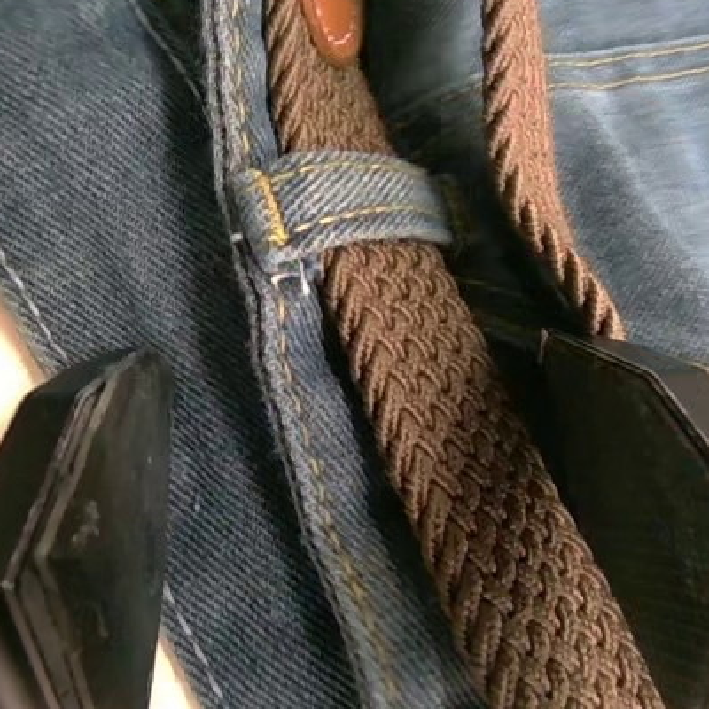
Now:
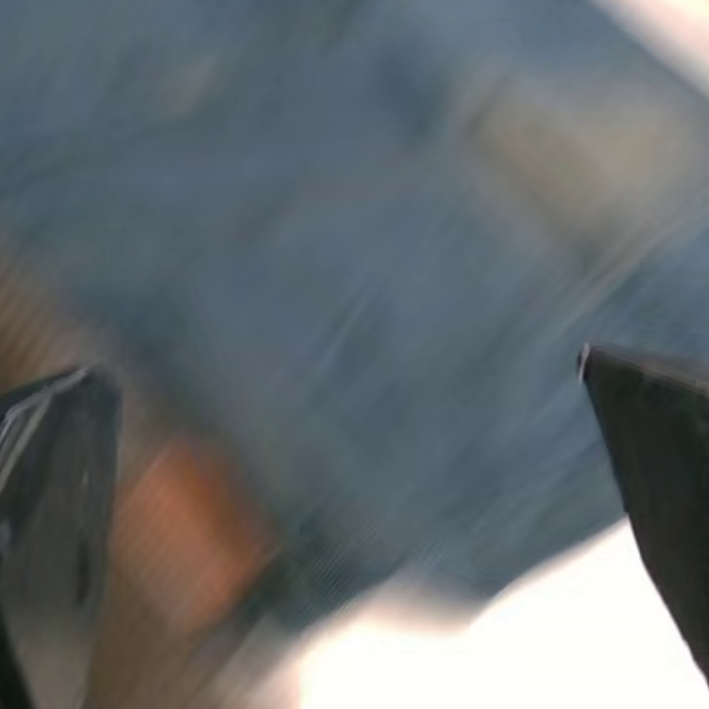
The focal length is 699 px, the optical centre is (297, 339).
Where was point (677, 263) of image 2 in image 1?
out of view
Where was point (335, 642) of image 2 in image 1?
out of view
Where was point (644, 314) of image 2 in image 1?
out of view
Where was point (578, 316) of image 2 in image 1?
out of view
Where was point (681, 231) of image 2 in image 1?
out of view
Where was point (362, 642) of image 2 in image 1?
out of view
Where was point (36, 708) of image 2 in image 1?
on the gripper
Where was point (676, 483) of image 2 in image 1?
on the gripper
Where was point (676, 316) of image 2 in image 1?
out of view
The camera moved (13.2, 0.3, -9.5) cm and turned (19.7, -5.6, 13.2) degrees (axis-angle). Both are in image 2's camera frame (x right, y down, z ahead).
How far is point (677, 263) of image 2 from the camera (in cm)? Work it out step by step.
Same point in image 1: out of view, so can't triangulate
Estimated depth ~ 30.3 cm
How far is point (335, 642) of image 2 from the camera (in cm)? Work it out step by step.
Same point in image 1: out of view, so can't triangulate
Estimated depth ~ 18.1 cm
